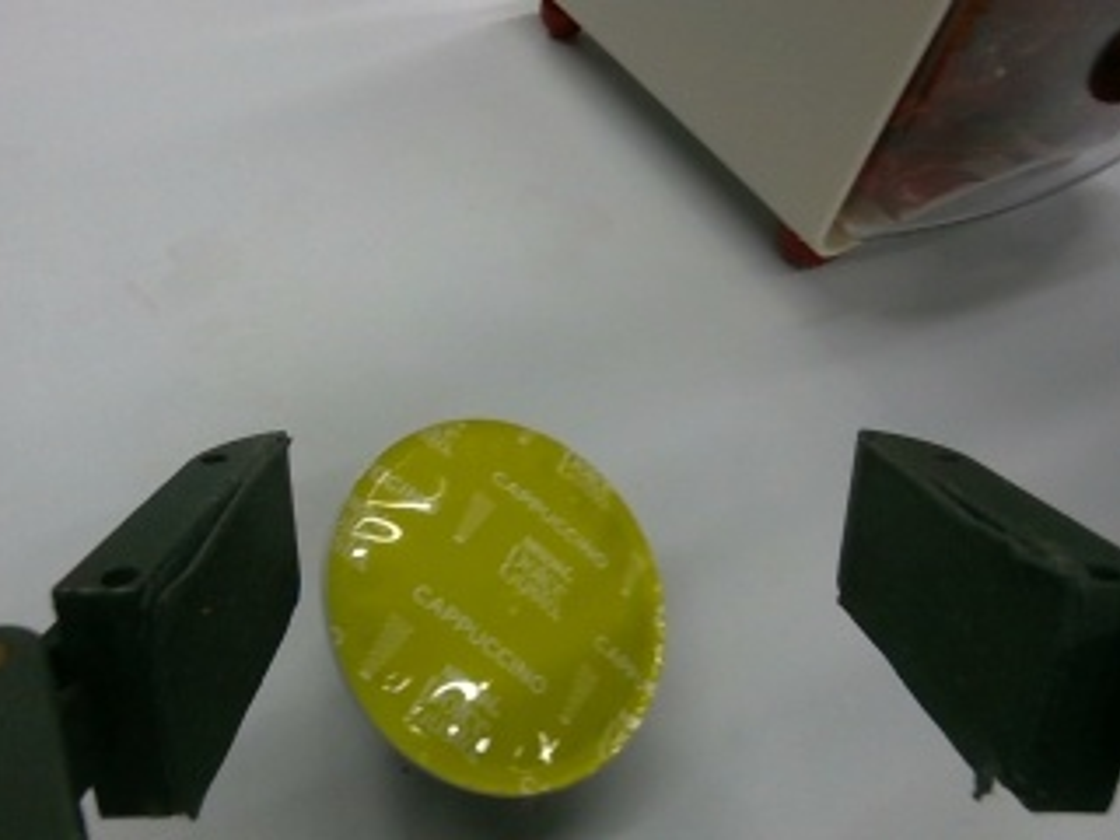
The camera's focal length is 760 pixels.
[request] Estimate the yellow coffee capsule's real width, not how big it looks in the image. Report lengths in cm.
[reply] about 5.0 cm
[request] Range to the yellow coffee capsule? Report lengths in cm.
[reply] about 11.2 cm
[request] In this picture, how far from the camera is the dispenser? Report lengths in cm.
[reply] about 16.1 cm
